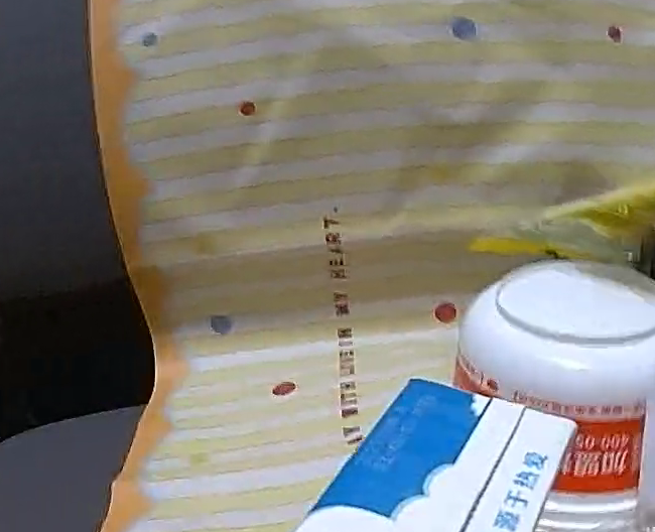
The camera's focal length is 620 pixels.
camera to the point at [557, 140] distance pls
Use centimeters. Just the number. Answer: 38.2
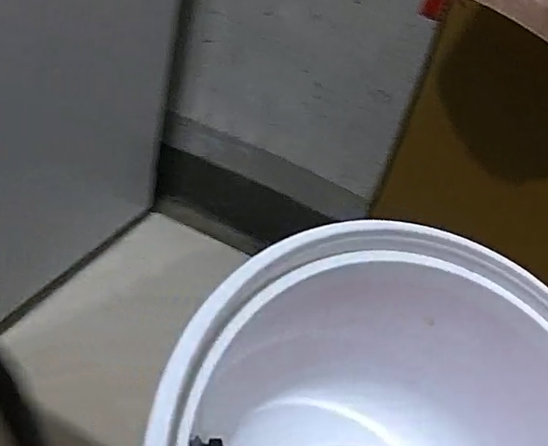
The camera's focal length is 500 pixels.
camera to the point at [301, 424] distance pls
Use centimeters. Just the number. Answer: 14.5
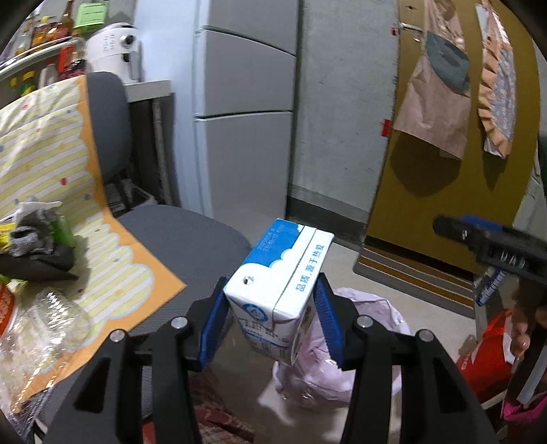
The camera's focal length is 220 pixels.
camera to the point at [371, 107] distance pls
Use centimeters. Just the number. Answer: 76.2
